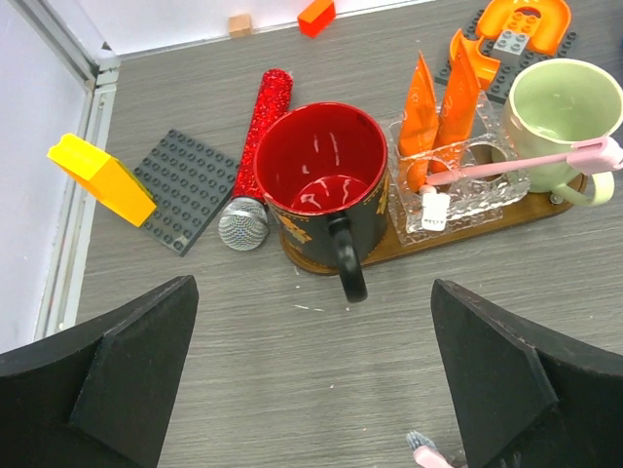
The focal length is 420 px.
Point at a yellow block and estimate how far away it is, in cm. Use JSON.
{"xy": [103, 175], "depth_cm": 40.2}
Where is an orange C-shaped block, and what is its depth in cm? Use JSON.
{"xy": [526, 19], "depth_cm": 49.5}
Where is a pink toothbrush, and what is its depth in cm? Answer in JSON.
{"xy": [511, 164], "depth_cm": 31.7}
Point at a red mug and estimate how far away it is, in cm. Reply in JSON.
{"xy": [321, 175], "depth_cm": 41.7}
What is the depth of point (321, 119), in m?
0.35
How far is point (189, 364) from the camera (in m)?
0.41
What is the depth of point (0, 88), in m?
0.49
